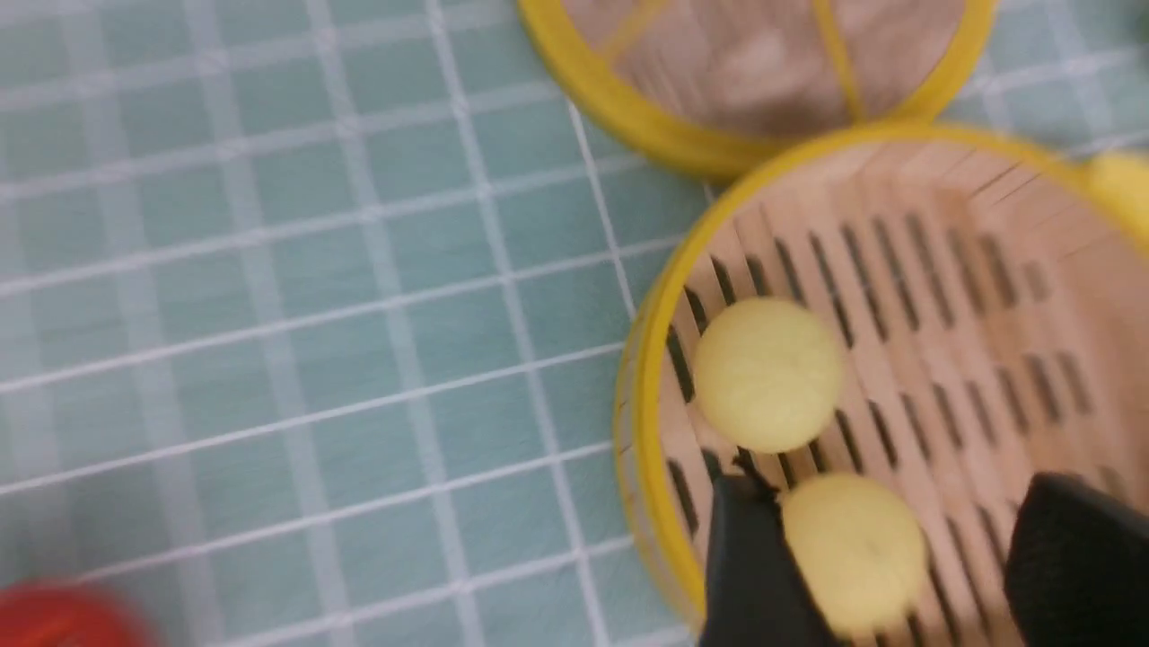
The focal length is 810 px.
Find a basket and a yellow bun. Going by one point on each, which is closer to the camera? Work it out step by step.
Basket: pixel (715, 79), depth ≈ 34.8 cm
Yellow bun: pixel (767, 358), depth ≈ 27.1 cm
Depths: 27.1 < 34.8
Closer: yellow bun
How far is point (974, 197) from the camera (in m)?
0.321
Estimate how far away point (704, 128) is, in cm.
34.4
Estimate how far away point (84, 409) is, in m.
0.331
